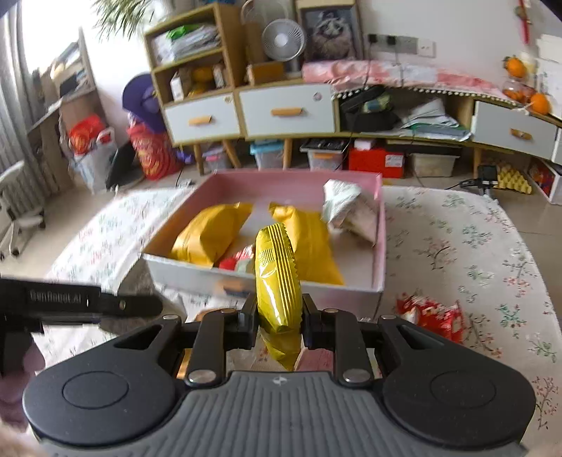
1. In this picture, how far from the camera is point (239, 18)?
813 millimeters
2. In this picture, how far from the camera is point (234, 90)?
910 millimeters
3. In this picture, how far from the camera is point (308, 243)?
238 millimeters
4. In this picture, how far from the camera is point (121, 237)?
389 millimeters
